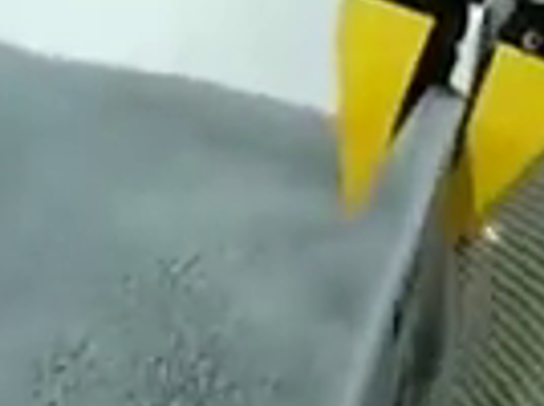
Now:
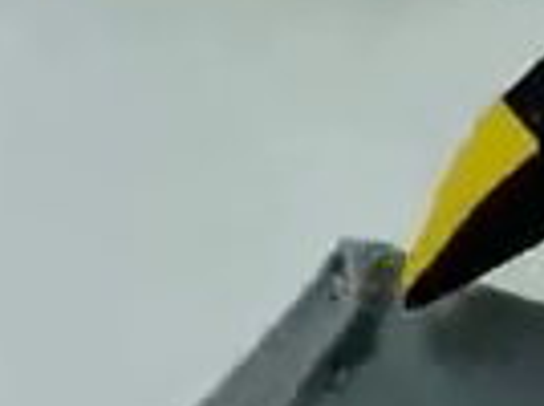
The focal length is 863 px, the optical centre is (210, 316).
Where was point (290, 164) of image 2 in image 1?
out of view
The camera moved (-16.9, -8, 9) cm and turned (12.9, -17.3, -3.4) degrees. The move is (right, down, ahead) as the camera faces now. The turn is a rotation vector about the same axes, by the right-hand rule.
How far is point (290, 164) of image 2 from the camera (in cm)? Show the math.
Match in image 1: out of view, so can't triangulate
Estimated depth ≈ 33.9 cm
